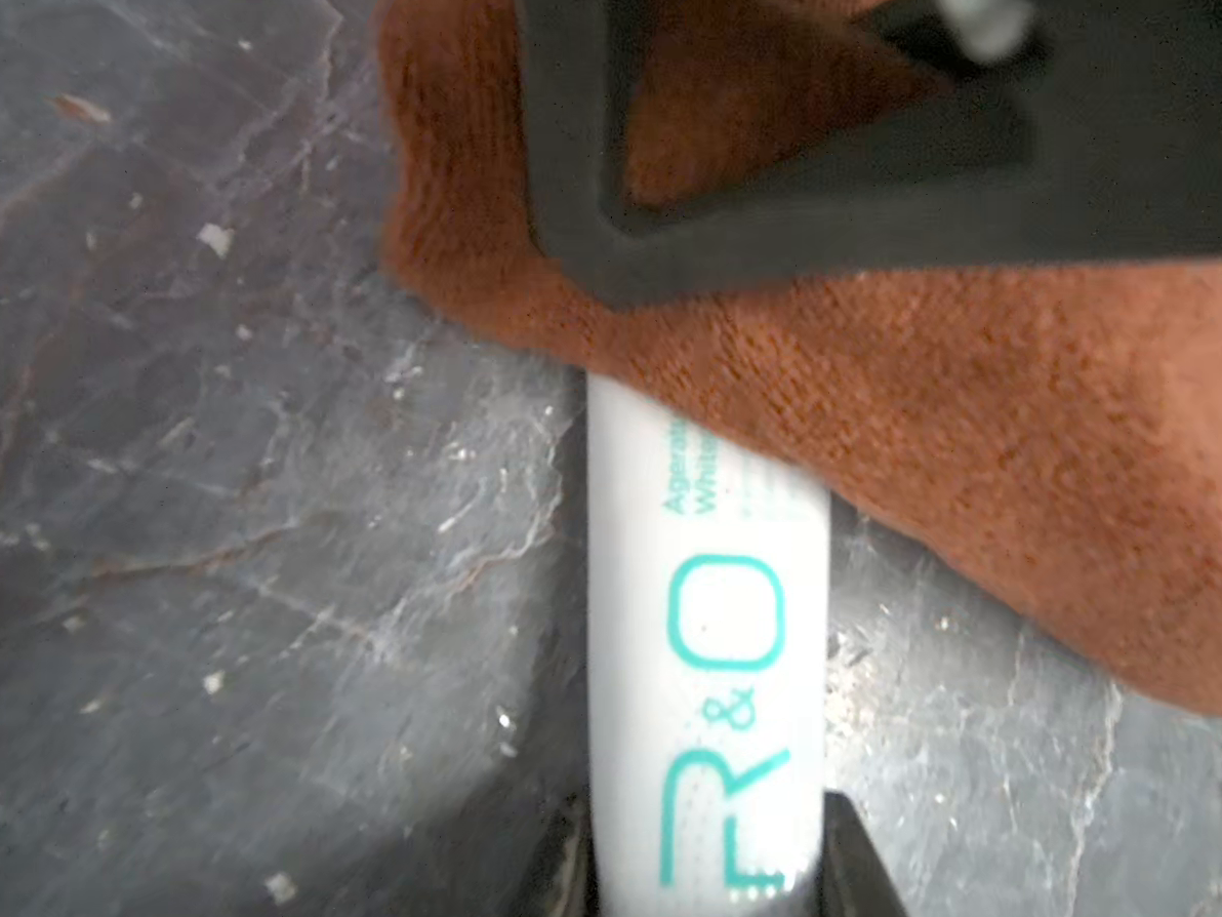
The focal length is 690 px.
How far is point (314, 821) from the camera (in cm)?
9.1
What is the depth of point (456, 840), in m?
0.10
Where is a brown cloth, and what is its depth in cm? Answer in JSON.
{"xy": [1065, 421], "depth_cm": 8.6}
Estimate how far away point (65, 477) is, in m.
0.09
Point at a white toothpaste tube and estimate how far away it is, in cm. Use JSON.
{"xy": [709, 523], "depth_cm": 8.6}
